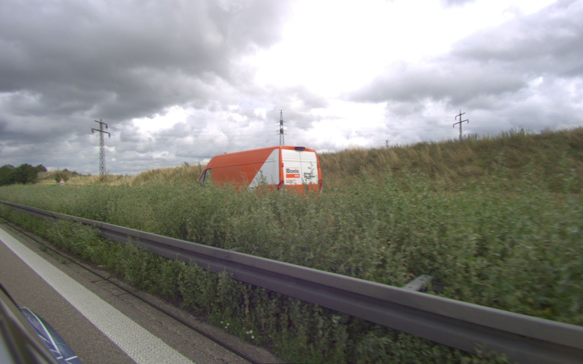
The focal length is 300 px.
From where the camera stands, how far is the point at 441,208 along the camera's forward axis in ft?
9.27

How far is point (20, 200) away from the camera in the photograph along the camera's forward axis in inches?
509

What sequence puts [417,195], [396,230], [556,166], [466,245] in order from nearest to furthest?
[466,245], [396,230], [417,195], [556,166]

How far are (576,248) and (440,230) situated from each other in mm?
914

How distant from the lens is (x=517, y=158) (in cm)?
2014

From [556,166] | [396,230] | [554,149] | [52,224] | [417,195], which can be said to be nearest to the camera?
[396,230]

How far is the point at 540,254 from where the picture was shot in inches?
69.6

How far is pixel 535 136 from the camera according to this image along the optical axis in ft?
70.0

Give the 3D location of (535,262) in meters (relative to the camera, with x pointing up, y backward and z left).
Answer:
(-0.47, -1.79, -1.47)

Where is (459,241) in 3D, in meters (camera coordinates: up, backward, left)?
(-0.45, -2.32, -1.32)

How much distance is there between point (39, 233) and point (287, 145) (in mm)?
8060

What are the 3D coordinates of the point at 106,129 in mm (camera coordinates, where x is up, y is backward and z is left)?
(12374, -74403, 44273)

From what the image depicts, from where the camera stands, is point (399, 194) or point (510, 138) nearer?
point (399, 194)

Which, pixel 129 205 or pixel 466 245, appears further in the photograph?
pixel 129 205

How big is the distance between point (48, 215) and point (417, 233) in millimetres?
10427

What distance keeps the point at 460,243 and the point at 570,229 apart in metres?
0.65

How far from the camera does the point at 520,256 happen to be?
2055mm

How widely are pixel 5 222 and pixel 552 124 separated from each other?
3208 centimetres

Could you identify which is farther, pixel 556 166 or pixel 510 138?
pixel 510 138

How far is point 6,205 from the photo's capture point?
1484 cm

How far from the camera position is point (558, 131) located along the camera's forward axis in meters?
20.7

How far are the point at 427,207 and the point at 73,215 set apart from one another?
25.9ft

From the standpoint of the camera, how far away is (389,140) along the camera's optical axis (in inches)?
1146
